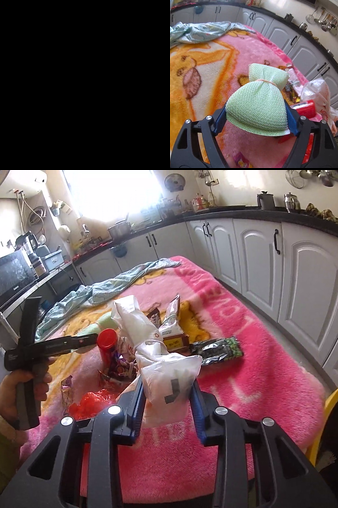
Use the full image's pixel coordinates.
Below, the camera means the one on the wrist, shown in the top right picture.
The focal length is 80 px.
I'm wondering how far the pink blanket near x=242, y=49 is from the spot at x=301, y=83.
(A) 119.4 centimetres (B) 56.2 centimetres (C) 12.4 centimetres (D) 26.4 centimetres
D
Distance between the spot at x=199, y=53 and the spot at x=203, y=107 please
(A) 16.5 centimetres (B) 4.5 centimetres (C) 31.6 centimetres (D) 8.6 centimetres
A
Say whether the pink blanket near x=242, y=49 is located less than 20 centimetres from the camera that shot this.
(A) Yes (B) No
B
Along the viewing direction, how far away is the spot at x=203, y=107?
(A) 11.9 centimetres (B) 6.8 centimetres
A
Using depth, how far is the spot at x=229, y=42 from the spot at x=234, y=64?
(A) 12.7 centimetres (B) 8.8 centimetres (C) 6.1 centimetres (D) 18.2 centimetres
A
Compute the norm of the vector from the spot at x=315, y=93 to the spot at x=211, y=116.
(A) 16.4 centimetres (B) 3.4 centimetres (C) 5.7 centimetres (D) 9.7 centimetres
A
